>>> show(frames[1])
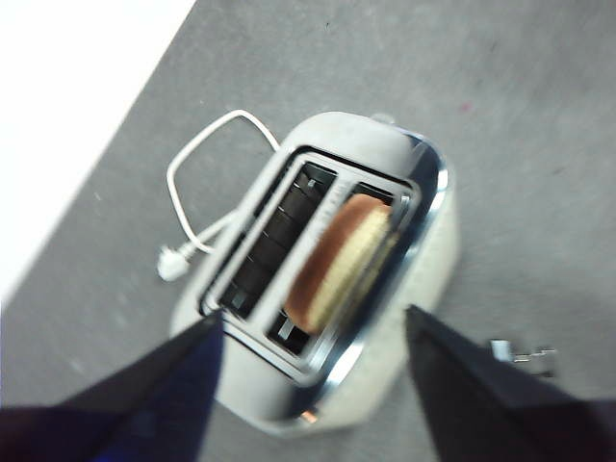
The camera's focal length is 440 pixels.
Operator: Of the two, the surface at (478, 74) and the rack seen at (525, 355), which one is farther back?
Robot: The surface at (478, 74).
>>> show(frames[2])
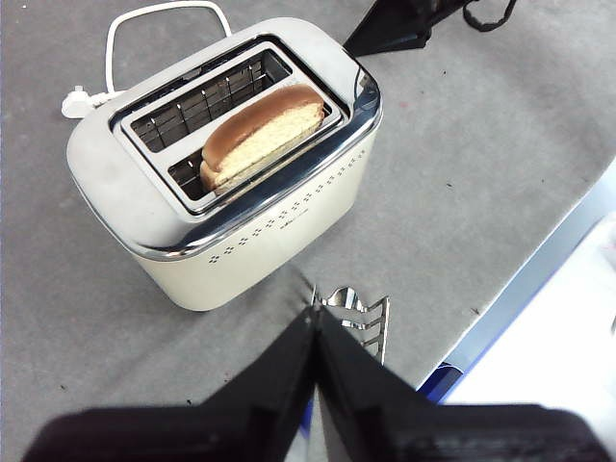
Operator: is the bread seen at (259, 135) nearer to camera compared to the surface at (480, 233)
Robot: Yep.
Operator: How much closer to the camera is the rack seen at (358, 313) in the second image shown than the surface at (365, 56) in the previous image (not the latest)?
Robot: 134 millimetres.
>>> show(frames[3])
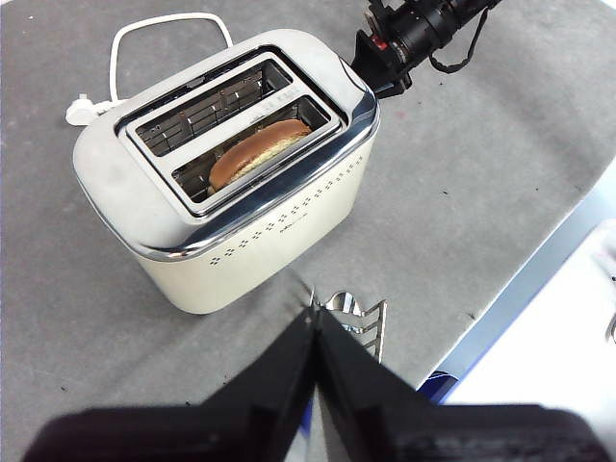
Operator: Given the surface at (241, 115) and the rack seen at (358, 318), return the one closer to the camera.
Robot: The surface at (241, 115).
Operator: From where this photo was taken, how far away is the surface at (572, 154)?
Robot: 615 millimetres.
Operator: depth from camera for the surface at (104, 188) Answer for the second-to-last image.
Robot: 319 millimetres.
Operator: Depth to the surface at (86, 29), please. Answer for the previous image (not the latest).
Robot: 619 millimetres.
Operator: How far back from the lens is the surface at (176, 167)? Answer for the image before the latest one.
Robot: 338 millimetres.
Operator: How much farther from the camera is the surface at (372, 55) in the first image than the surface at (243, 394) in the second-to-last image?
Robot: 532 millimetres.
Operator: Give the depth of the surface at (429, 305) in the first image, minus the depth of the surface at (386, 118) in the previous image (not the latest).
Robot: -153 millimetres.
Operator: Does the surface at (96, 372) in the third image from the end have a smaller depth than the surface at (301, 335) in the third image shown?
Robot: Nope.
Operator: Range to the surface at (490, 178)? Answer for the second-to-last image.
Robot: 568 millimetres.
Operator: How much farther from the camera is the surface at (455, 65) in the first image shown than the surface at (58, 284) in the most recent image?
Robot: 84 millimetres.
